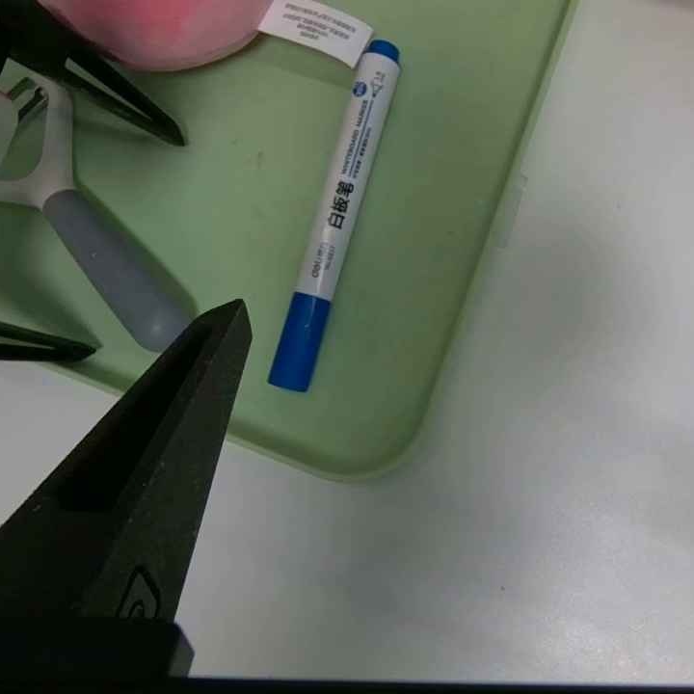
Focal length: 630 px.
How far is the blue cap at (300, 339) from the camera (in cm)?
24.9
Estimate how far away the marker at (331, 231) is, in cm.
25.1
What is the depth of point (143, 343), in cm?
25.1
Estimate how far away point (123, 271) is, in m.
0.253
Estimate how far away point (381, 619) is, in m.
0.249
